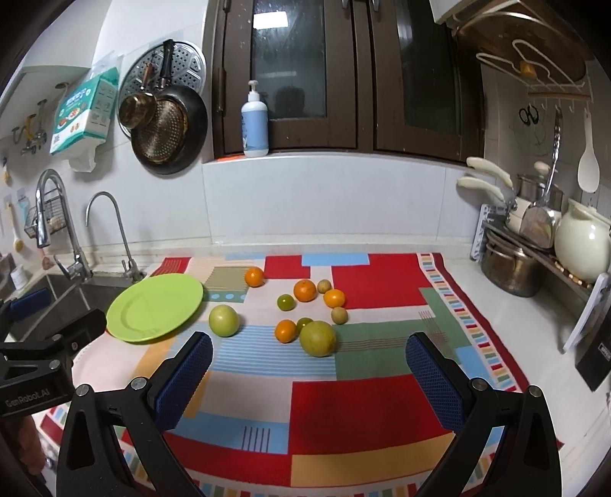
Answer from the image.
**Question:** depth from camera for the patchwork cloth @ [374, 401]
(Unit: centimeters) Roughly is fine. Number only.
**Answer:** 24

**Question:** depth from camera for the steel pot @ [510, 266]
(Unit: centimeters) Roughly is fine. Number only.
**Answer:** 40

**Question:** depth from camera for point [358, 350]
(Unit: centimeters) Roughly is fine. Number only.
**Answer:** 32

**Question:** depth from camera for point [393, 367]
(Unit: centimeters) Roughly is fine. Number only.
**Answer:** 28

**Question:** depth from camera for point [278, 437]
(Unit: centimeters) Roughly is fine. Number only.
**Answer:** 20

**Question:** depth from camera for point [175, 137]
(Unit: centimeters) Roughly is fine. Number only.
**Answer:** 40

